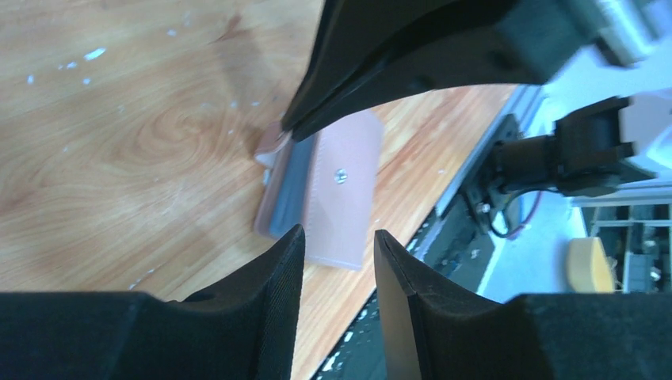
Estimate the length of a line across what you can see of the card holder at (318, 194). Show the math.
Physical span ≈ 7.0 cm
Opposite edges: (269, 176), (373, 192)
Span in the image = sqrt((373 - 269)^2 + (192 - 176)^2) = 105 px
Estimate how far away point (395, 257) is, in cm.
10.9
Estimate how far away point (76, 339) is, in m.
0.03
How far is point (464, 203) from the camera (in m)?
0.38
